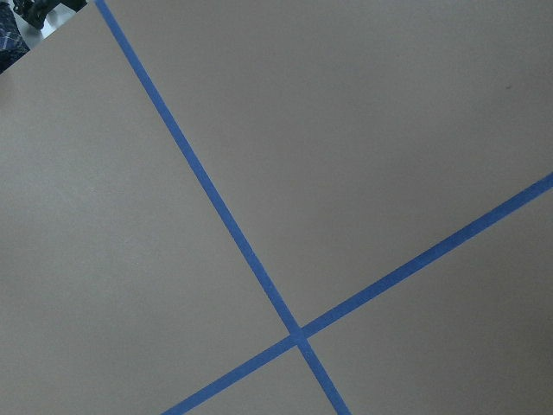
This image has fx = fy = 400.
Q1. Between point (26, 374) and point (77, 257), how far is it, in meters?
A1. 0.130 meters.

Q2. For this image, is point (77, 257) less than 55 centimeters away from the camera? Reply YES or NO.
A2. YES.

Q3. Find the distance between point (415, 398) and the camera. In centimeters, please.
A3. 32.5 centimeters.

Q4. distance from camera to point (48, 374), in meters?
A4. 0.397 meters.

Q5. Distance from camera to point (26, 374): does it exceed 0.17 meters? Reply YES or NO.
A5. YES.

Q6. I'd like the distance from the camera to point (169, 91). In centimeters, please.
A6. 39.6 centimeters.

